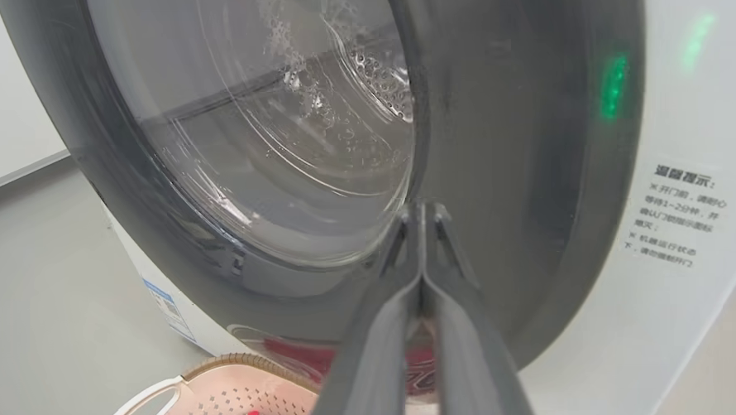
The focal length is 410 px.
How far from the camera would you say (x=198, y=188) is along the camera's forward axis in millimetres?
348

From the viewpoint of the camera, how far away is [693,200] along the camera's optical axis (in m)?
0.125

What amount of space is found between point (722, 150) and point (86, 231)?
3.203 ft

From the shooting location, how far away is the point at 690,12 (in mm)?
100

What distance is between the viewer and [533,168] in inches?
4.94

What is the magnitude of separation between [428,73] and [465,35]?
0.058 feet

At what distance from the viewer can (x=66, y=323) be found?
65.7 centimetres

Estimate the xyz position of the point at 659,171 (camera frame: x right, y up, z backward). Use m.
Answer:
(0.097, 0.011, -0.127)

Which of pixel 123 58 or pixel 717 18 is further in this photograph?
pixel 123 58

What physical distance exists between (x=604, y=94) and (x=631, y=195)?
0.154ft

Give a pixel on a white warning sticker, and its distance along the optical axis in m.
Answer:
[674, 215], 0.131 m

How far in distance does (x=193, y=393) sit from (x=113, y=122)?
0.280m

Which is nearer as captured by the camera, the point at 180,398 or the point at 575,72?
the point at 575,72

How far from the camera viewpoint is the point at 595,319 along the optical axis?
17.2 cm

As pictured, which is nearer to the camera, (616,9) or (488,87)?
(616,9)

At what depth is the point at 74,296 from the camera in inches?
27.56

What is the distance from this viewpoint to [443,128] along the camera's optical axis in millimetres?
138

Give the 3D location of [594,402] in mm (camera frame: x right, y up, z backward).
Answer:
(111, -96, -198)
